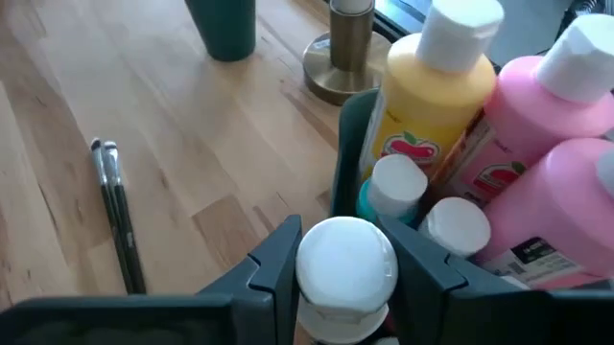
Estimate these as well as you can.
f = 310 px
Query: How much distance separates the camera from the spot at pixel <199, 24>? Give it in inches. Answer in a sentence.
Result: Along the camera's viewing axis, the spot at pixel <199, 24> is 12.3 inches out.
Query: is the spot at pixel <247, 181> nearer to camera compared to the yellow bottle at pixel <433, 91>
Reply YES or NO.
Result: NO
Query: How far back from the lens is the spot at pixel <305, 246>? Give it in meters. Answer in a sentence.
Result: The camera is separated from the spot at pixel <305, 246> by 0.083 meters.
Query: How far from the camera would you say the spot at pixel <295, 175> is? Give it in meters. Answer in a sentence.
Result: The spot at pixel <295, 175> appears at a camera distance of 0.263 meters.
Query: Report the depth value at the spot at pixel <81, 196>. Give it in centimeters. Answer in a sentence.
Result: In camera coordinates, the spot at pixel <81, 196> has a depth of 24.4 centimeters.
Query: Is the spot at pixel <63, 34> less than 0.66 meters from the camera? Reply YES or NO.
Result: YES
